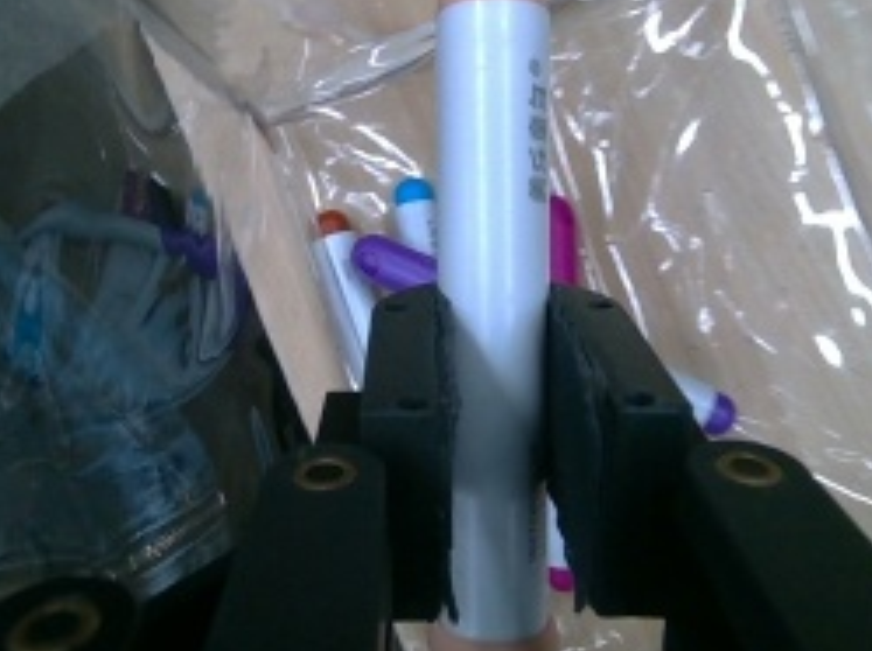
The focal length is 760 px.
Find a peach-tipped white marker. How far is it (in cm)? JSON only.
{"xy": [495, 12], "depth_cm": 10.2}
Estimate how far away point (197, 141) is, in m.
0.29
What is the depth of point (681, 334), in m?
0.27
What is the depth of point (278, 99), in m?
0.29
